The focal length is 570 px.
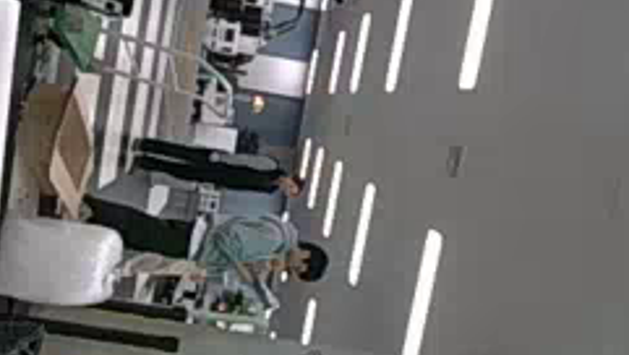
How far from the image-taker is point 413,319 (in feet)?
15.433

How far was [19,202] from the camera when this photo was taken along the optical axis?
8.601 feet

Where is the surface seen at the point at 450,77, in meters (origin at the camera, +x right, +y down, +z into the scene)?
(1.167, -0.882, 5.037)

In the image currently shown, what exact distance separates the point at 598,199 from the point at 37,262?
2.576m

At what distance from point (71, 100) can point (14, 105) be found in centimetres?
26.6

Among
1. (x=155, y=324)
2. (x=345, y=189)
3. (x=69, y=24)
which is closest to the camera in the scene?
(x=69, y=24)

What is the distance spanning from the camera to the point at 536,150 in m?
3.416

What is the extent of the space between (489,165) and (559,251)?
3.549 ft

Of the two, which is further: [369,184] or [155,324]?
[369,184]

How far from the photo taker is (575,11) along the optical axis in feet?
10.734

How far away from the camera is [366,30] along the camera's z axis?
856.3 cm

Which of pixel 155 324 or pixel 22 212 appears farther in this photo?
pixel 155 324

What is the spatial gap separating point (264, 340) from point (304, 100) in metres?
8.899

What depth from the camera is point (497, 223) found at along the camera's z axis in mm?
3735

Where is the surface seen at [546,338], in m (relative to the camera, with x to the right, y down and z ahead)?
(1.159, 0.807, 3.005)

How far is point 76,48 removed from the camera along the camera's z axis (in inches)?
96.54

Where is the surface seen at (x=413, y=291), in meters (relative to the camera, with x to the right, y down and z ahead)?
(0.825, 0.960, 4.952)

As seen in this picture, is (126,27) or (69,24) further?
(126,27)

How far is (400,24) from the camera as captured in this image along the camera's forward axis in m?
6.809

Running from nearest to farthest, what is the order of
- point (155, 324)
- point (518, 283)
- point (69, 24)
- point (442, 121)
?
point (69, 24) → point (155, 324) → point (518, 283) → point (442, 121)

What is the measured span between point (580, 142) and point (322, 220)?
6.691m

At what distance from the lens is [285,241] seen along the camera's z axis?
369.7cm

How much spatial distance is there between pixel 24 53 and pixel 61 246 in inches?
35.09
